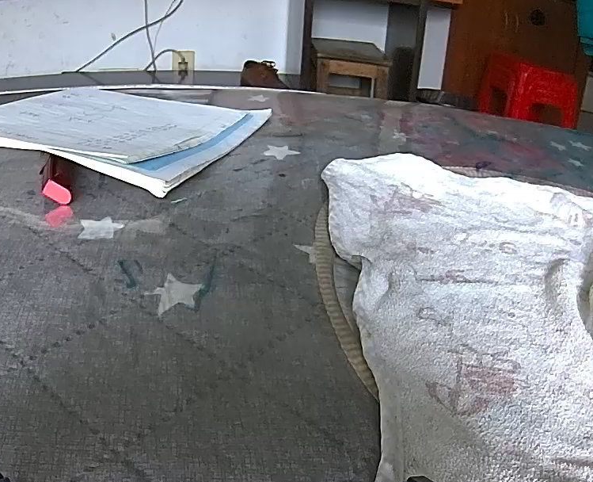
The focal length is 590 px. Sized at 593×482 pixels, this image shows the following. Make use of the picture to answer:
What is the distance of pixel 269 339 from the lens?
22.3 centimetres

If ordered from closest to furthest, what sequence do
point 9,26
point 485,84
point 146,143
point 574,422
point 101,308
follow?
point 574,422
point 101,308
point 146,143
point 9,26
point 485,84

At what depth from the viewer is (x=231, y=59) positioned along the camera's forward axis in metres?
2.31

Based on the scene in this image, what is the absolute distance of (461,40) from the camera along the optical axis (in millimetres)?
2293

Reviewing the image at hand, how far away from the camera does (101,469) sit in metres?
0.16

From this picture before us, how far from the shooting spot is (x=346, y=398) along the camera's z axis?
20.0cm

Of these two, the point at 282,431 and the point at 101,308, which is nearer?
the point at 282,431

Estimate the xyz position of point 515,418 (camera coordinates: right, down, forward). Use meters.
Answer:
(0.081, 0.061, 0.199)

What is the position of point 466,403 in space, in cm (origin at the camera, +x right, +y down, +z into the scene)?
(6.3, 5.6, 20.4)

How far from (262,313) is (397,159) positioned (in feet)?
0.64

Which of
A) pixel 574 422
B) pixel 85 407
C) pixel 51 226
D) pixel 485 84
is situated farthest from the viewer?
pixel 485 84

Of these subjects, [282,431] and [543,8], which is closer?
[282,431]

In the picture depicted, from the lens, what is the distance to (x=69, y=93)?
47.2 centimetres

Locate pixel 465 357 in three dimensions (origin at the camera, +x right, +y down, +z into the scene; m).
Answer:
(0.069, 0.044, 0.229)

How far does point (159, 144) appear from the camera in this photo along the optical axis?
371mm

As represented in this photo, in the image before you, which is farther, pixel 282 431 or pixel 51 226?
pixel 51 226

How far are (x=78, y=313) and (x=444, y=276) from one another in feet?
0.56

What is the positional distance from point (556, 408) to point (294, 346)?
0.347 ft

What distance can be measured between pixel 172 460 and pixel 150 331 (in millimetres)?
65

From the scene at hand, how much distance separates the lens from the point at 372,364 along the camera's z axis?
213 millimetres

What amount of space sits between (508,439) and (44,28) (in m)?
2.40

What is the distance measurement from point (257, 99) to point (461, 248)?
282 millimetres

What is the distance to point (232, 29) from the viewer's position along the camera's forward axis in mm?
2258
